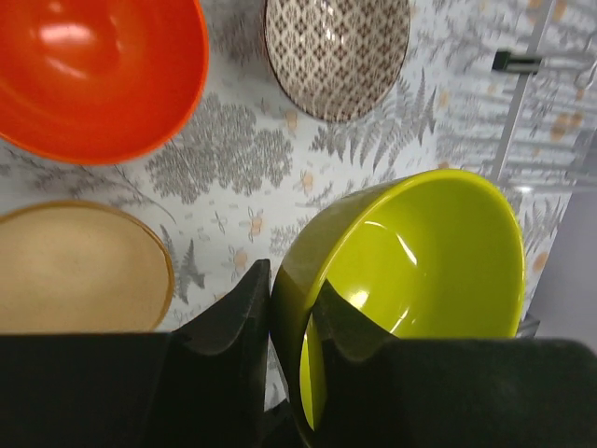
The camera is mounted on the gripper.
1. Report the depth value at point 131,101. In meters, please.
roughly 0.196 m
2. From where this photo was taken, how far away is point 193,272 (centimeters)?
roughly 31.2 cm
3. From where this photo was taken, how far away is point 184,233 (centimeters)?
roughly 29.6 cm
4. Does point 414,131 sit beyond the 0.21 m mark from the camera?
yes
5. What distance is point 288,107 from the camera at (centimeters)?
roughly 30.2 cm
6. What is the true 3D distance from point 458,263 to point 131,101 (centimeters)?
roughly 18.6 cm
